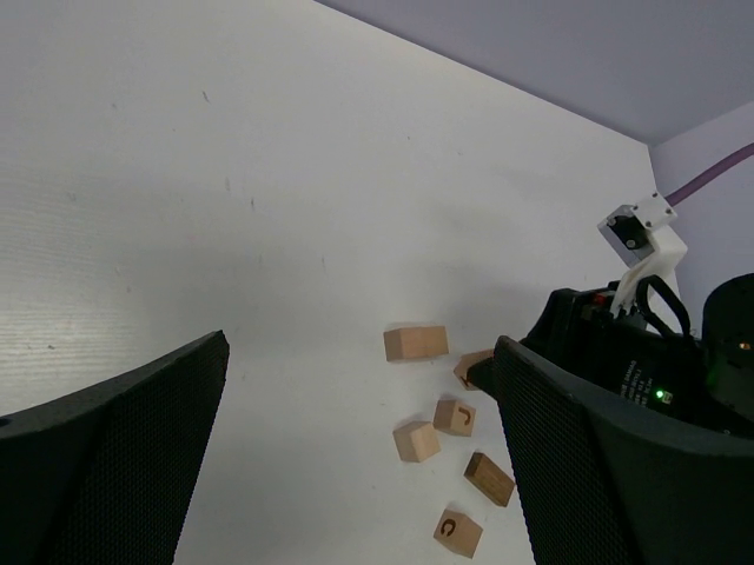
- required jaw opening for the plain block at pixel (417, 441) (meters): 0.040
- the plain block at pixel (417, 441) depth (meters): 0.437
